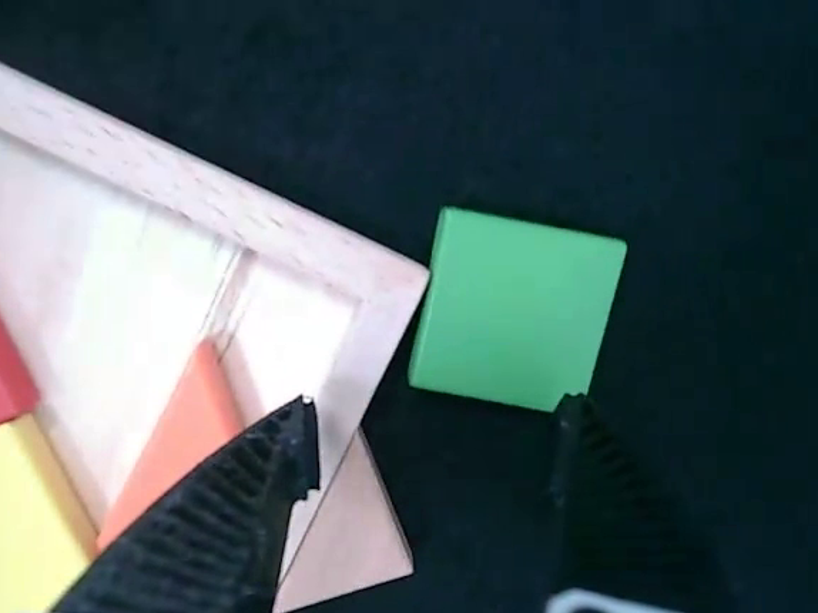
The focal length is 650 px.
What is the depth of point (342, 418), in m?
0.13
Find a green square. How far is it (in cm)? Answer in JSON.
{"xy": [519, 300], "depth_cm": 12.6}
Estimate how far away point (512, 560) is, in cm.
15.0
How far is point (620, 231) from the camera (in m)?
0.13
